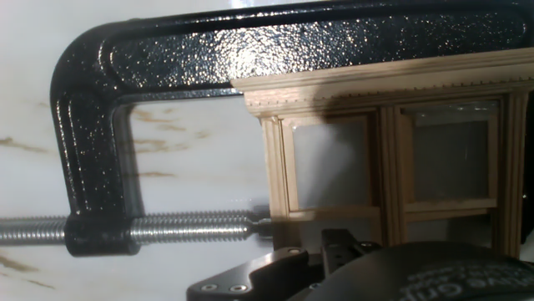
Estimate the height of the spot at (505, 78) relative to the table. 2.0 cm.
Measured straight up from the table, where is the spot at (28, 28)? 0.0 cm.
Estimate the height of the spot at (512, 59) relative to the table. 2.1 cm.
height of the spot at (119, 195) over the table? 1.5 cm.
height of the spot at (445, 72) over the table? 2.1 cm.
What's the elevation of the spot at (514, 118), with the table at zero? 1.6 cm.
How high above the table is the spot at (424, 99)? 1.8 cm.
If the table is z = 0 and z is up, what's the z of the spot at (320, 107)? 1.9 cm.
